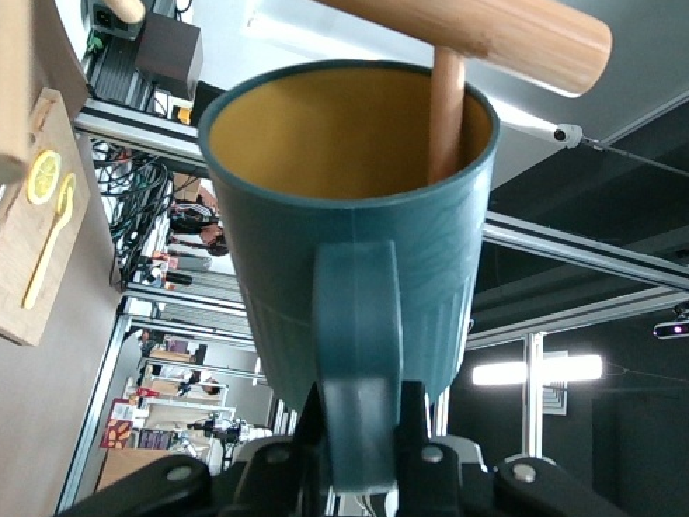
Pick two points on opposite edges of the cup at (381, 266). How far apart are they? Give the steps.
True size ≈ 6.5 cm
Edge pixels: (247, 303), (480, 239)
Size in the image = √((480 − 247)² + (303 − 239)²) = 242 px
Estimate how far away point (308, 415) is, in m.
0.137
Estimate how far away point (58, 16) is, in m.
0.556
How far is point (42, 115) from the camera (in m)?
0.566
